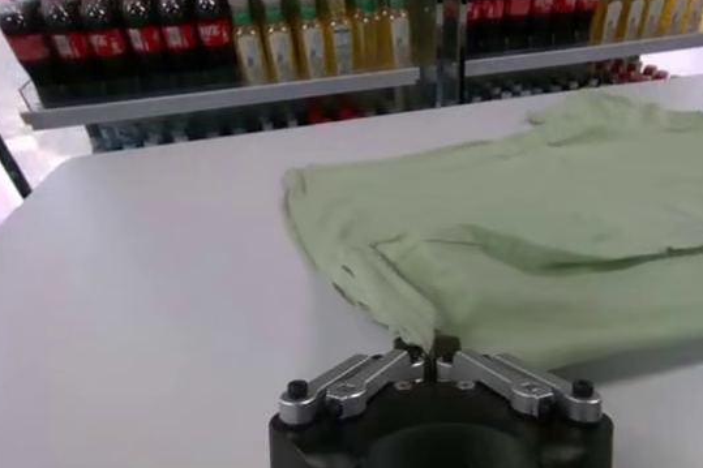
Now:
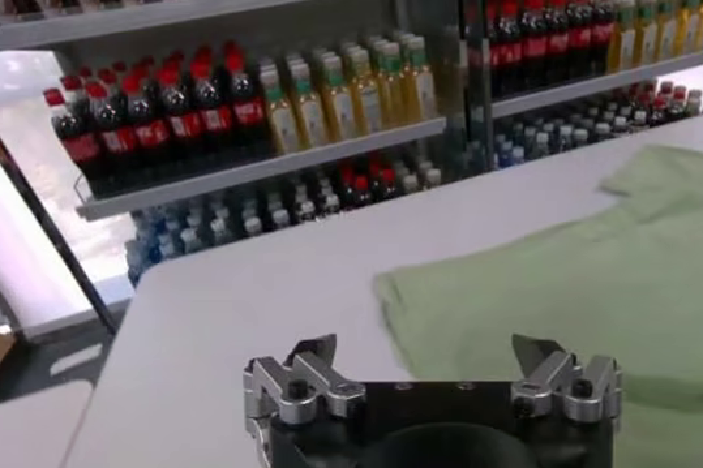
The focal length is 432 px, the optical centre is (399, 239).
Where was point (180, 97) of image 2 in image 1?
[140, 8]
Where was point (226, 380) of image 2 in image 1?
[114, 255]
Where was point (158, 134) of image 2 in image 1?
[114, 45]
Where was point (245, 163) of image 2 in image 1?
[206, 89]
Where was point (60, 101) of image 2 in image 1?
out of view
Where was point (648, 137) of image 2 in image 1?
[603, 93]
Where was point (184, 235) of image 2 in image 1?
hidden
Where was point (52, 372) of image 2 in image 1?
hidden
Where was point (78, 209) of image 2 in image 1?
[23, 115]
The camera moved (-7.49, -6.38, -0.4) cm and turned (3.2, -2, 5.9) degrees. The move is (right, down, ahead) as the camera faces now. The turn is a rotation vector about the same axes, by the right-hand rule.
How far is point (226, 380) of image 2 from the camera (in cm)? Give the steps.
Match in image 1: (114, 255)
Lens distortion: small
Without the rotation = (114, 255) rotated by (-3.2, 2, -5.9) degrees = (138, 307)
Shift in x = 138 - 226 = -88 px
Pixels from centre = 138 - 399 = -261 px
Depth = (focal length * move right - pixels from centre * move ahead) / shift = (432 * (-7.49) - (-261) * (-0.4)) / (-88) = (-3235.68 - 104.4) / (-88) = -3340.08 / (-88) = 38.0 cm
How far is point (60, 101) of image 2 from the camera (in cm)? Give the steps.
Match in image 1: out of view, so can't triangulate
Depth ≈ 88.5 cm
